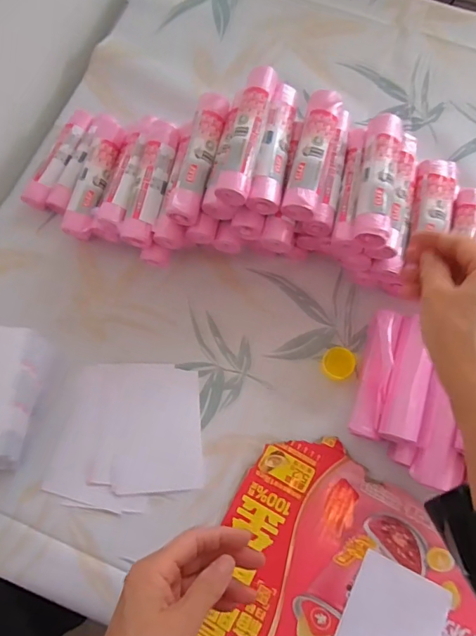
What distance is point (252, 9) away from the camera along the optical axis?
0.574 meters

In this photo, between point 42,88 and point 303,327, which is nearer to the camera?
point 303,327

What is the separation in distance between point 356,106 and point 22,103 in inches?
15.63

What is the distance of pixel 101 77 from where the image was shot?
0.545 m

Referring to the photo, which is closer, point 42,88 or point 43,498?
point 43,498

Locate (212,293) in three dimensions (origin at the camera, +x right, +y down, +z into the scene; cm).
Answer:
(-2.6, -2.5, 48.2)

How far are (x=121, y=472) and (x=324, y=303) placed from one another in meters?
0.258

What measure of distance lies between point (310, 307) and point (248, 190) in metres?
0.153

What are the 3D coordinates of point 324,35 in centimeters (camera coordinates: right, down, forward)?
(10.8, -35.1, 56.9)

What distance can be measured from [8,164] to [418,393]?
53.1cm

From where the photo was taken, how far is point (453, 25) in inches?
22.05

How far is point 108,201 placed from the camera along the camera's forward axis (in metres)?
0.435

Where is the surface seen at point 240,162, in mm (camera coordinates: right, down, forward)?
(2, -127, 376)

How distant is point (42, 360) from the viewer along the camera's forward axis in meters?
0.463

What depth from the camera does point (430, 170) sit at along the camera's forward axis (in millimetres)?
437

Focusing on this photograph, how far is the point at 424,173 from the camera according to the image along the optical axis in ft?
1.434

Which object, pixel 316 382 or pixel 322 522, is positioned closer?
pixel 322 522

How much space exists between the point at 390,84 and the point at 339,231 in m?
0.271

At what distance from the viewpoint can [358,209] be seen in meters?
0.387

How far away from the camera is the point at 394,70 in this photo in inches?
21.68

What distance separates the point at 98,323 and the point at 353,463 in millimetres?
286

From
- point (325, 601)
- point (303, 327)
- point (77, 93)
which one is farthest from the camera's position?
point (77, 93)

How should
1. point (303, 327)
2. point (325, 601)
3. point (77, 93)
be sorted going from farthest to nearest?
point (77, 93)
point (303, 327)
point (325, 601)
